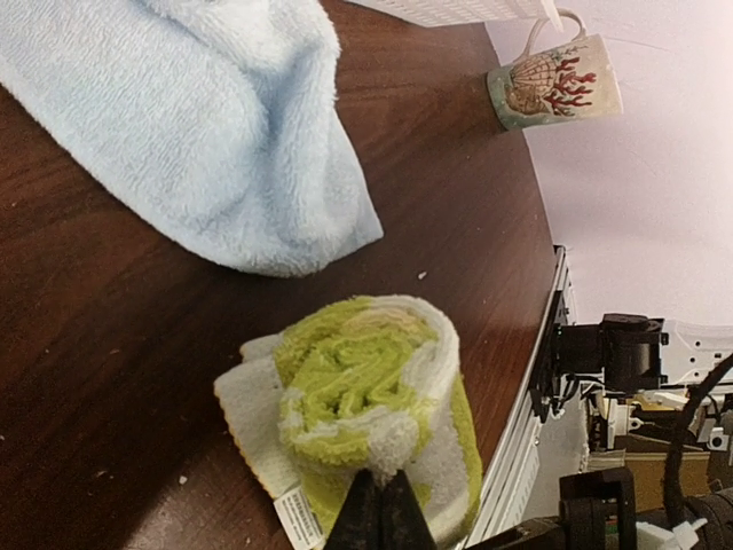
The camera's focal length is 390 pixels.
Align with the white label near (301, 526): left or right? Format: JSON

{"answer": "left"}

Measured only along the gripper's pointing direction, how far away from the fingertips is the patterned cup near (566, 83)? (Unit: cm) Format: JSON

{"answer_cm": 31.4}

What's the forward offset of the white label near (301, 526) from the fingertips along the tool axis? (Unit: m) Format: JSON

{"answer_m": 0.014}

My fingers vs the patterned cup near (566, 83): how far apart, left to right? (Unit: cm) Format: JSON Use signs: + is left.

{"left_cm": -18.6}

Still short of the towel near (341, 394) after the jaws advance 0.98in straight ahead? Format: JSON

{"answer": false}

